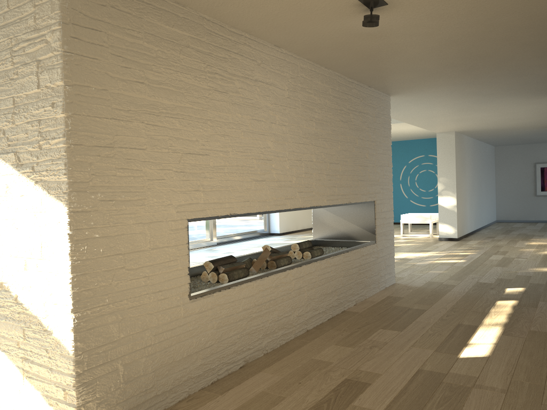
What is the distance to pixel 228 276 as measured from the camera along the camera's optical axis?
3.04 meters

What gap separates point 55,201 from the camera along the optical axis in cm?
187

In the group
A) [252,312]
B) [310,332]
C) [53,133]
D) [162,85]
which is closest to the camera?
[53,133]

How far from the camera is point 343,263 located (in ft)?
12.8

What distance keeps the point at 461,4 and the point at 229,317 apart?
208 centimetres

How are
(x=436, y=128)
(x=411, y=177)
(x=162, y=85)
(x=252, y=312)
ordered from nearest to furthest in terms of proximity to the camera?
(x=162, y=85), (x=252, y=312), (x=436, y=128), (x=411, y=177)

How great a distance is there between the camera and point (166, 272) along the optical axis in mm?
2261

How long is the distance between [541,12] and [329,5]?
4.00 ft

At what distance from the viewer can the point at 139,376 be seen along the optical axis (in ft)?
6.94

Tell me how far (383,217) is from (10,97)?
351 cm

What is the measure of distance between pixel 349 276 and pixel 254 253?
826 mm

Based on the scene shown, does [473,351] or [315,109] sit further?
[315,109]

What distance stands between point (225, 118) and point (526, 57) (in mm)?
2451

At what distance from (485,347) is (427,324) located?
1.85ft

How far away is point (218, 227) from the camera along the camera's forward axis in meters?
9.19

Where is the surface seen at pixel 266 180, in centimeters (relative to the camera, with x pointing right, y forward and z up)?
(-4, 297, 12)

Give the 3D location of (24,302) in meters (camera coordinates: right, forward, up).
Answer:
(-1.05, 2.01, -0.44)

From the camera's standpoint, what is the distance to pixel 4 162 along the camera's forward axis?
2061 mm

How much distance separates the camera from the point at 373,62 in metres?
3.57

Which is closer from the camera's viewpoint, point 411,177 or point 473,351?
point 473,351

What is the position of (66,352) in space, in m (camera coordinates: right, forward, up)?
(-0.81, 1.85, -0.60)

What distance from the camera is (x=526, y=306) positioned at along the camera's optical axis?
385cm

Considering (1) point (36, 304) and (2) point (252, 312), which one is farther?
(2) point (252, 312)
